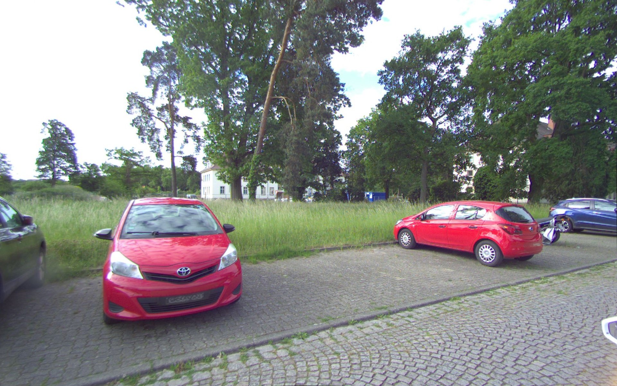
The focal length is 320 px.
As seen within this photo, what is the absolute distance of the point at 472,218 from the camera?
782 cm

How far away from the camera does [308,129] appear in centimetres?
2515

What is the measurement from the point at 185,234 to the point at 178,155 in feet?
143

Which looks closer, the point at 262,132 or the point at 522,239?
the point at 522,239

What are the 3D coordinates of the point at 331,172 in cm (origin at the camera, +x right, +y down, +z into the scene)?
(365, -382, 5534)

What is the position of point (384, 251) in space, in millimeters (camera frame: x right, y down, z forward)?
(2045, 1496, 8843)

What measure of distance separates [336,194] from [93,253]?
4767cm

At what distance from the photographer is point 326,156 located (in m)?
55.6

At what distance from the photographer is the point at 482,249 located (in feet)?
24.7

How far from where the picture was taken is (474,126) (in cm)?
2721

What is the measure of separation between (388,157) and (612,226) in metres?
20.9

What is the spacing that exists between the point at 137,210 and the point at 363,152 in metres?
56.2

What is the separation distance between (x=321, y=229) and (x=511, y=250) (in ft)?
17.4

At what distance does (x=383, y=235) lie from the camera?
415 inches

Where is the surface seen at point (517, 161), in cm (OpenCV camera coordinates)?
(2110, -333, 3230)

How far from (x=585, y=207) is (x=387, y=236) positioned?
10377mm

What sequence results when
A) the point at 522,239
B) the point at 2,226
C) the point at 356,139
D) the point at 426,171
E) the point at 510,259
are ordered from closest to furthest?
the point at 2,226
the point at 522,239
the point at 510,259
the point at 426,171
the point at 356,139

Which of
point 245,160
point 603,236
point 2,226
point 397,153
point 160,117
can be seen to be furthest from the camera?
point 160,117

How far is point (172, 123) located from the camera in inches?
1746

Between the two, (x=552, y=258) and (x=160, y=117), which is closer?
(x=552, y=258)

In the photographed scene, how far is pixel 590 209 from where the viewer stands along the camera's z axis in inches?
545

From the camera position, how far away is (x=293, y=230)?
9657mm

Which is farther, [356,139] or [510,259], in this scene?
[356,139]
